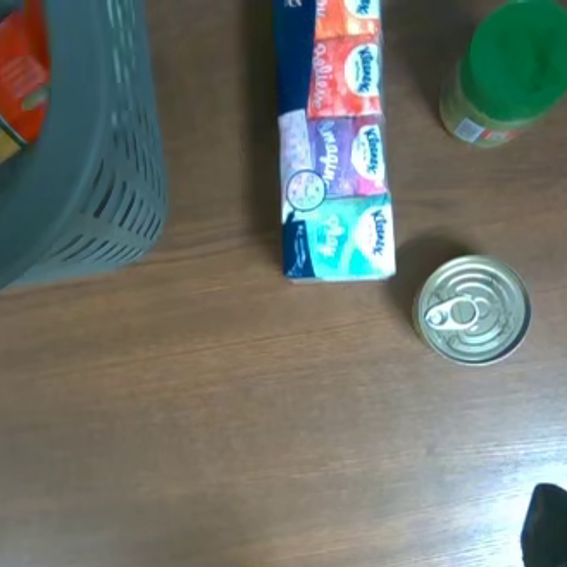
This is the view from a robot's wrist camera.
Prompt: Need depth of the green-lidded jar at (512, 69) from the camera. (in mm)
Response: 334 mm.

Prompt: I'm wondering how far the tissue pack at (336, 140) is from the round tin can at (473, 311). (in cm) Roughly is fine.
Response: 15 cm.

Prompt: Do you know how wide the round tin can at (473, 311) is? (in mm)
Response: 75 mm.

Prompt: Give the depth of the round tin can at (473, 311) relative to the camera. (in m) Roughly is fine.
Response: 0.39 m.

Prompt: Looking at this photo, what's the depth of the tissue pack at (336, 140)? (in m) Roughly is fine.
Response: 0.37 m.

